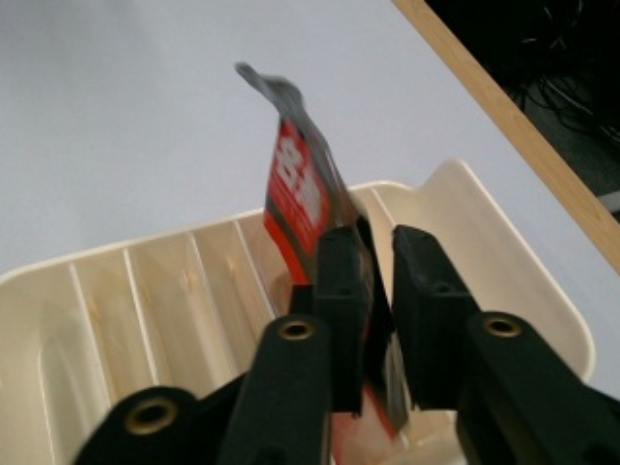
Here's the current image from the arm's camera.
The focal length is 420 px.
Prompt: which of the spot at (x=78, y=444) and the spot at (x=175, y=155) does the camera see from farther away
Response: The spot at (x=175, y=155) is the more distant one.

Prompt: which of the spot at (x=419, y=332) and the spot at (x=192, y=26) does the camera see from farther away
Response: The spot at (x=192, y=26) is the more distant one.

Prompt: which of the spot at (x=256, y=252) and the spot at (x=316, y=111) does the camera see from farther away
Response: The spot at (x=316, y=111) is the more distant one.

